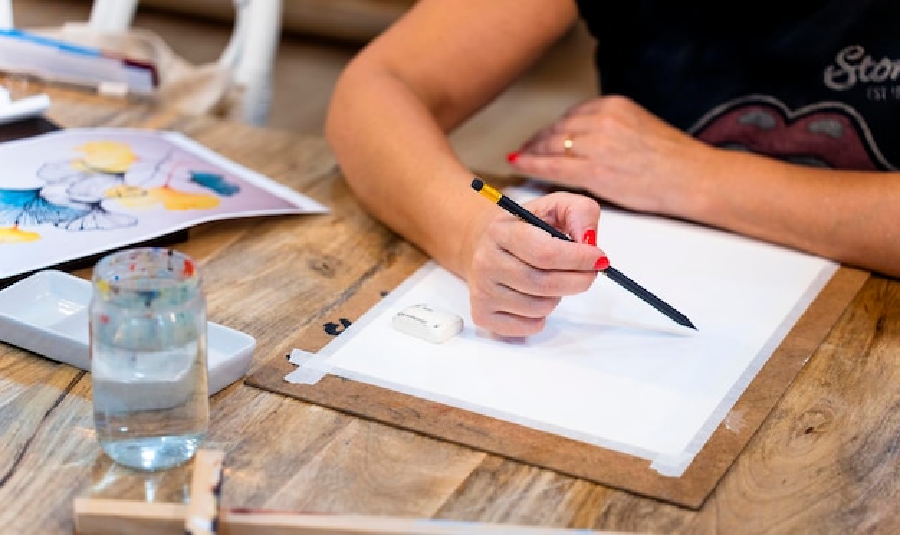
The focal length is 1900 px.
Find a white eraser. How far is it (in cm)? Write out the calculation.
Position in the image: (427, 322)
Edge pixels: (394, 318), (462, 328)
Apparent size = √((462 - 394)² + (328 - 318)²) = 69 px
Actual size ≈ 4.4 cm
Depth = focal length · actual size / apparent size = 1900 · 4.4 / 69 = 121.2 cm
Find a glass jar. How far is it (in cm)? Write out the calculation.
Position in the image: (150, 358)
Edge pixels: (144, 249), (153, 468)
Apparent size = √((153 - 144)² + (468 - 249)²) = 219 px
Actual size ≈ 12.1 cm
Depth = focal length · actual size / apparent size = 1900 · 12.1 / 219 = 105.0 cm
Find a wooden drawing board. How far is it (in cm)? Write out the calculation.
Position in the image: (557, 445)
Edge pixels: (246, 380), (777, 401)
Apparent size = √((777 - 246)² + (401 - 380)²) = 531 px
Actual size ≈ 31.6 cm
Depth = focal length · actual size / apparent size = 1900 · 31.6 / 531 = 113.1 cm
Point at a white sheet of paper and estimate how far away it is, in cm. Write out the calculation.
Position in the image: (607, 343)
Edge pixels: (301, 368), (818, 291)
Apparent size = √((818 - 301)² + (368 - 291)²) = 523 px
Actual size ≈ 33.6 cm
Depth = focal length · actual size / apparent size = 1900 · 33.6 / 523 = 122.1 cm
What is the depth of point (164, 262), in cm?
106.2
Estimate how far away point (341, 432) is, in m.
1.118
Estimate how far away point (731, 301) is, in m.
1.308
